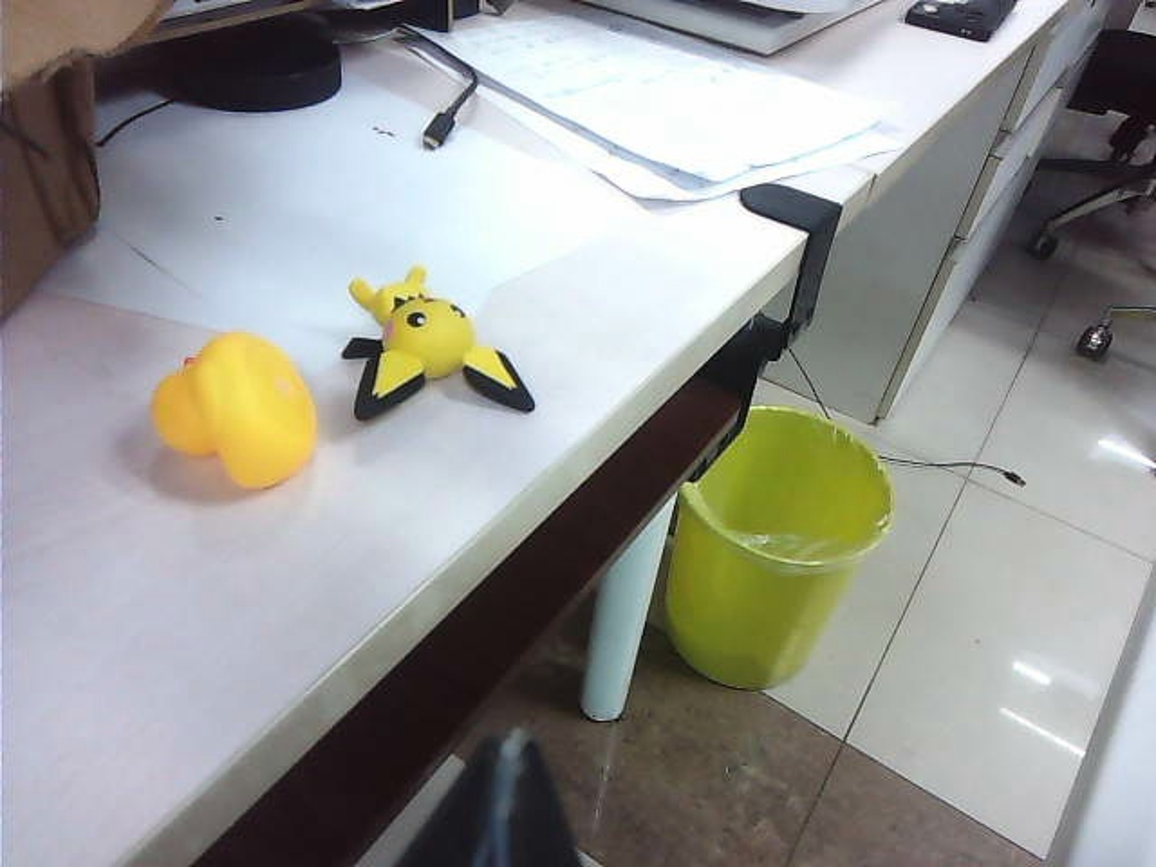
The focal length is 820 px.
Operator: teleop here, will the ball seen at (233, 407) fit between the pads at 3 cm open? Yes or no?
Robot: No.
Operator: Checking: how far is the ball seen at (233, 407) from my camera right now?
Robot: About 23.8 cm.
